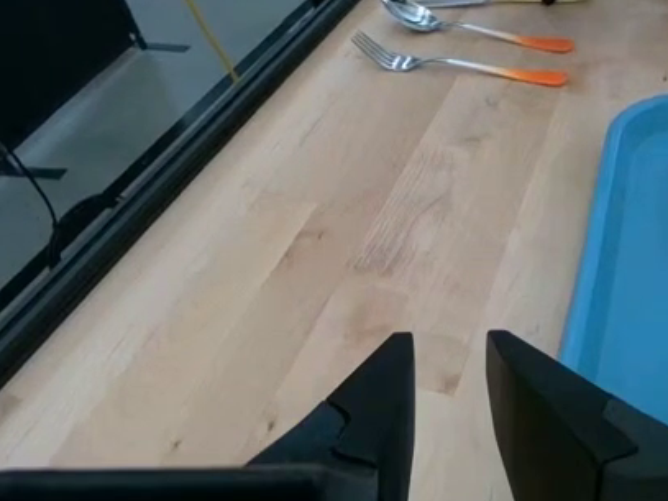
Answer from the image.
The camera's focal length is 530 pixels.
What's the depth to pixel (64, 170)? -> 2152mm
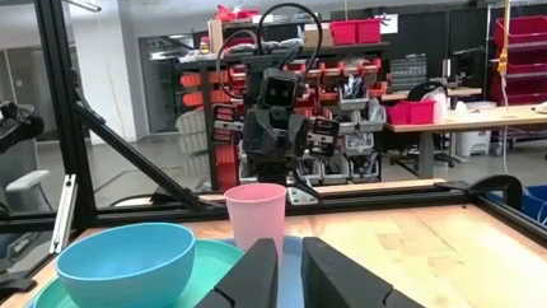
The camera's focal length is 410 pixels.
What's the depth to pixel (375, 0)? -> 5025mm
